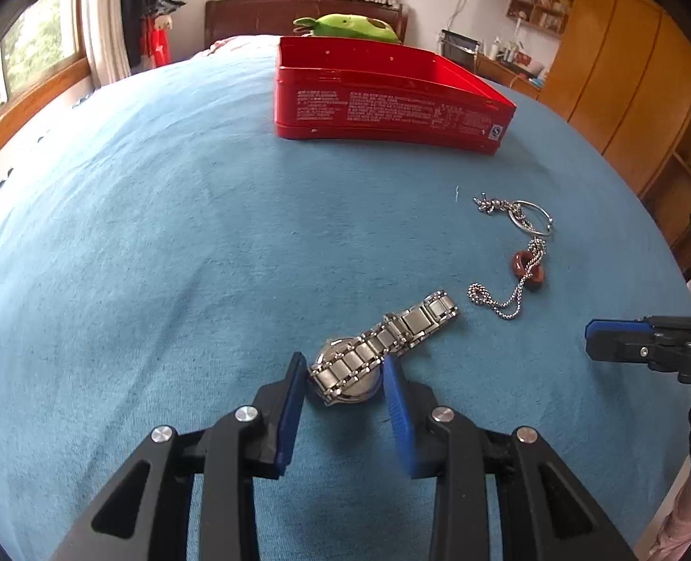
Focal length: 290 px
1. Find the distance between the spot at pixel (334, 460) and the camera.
roughly 10.3 centimeters
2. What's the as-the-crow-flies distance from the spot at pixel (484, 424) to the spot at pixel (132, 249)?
roughly 22.6 centimeters
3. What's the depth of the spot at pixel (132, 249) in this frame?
roughly 14.4 centimeters
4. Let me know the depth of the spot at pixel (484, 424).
roughly 11.7 centimeters
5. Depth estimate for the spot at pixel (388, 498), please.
roughly 9.5 centimeters
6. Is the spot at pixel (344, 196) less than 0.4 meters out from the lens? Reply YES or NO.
YES
